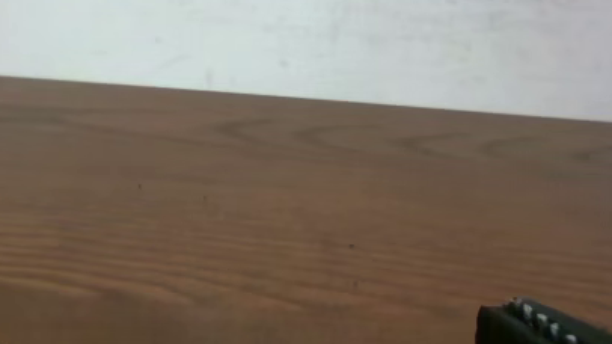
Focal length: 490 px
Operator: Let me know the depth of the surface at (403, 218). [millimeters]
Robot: 445
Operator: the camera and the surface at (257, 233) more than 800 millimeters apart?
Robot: no
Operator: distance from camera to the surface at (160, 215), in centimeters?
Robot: 38.0
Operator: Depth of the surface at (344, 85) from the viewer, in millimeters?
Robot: 616
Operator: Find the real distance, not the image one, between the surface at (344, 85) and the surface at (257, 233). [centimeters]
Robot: 29.0
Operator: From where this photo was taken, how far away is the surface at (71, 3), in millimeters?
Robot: 544
